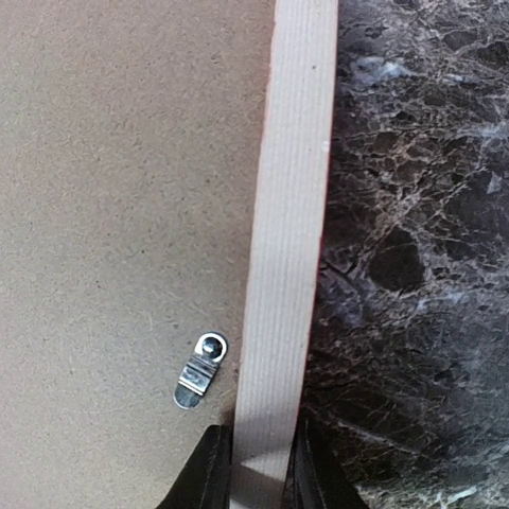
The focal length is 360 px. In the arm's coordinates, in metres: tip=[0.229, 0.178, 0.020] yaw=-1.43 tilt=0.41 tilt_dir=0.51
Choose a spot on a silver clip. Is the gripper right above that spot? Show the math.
Silver clip: at (198, 373)
Where the gripper would land: (262, 439)
Offset right in the picture ≈ -0.021 m
Offset up in the picture ≈ 0.016 m
Picture right, in the arm's axes = (cos(yaw), sin(yaw)) = (cos(-1.43), sin(-1.43)) = (0.140, -0.990)
Picture up, in the arm's axes = (-sin(yaw), cos(yaw)) = (0.990, 0.140)
Move = offset right × picture right + offset up × picture up = -0.021 × (0.140, -0.990) + 0.016 × (0.990, 0.140) = (0.013, 0.023) m
Target = tip + move = (0.229, 0.178) + (0.013, 0.023) = (0.242, 0.201) m
Distance to move = √(0.013² + 0.023²) = 0.026 m
Lined up (within 0.02 m)? 0.026 ≥ 0.02, so no
